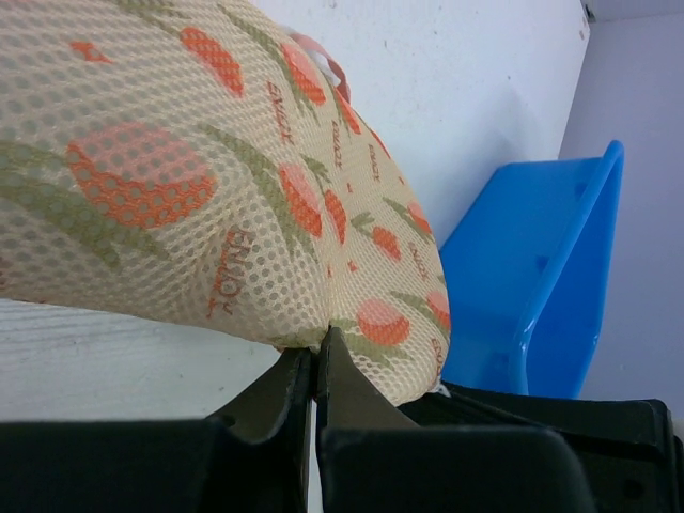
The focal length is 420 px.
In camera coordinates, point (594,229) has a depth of 54 centimetres.
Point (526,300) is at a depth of 34 centimetres.
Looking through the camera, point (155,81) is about 9 centimetres away.
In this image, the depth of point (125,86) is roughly 9 centimetres.
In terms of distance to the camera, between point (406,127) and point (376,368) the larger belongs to point (406,127).
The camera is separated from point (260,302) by 11 centimetres.
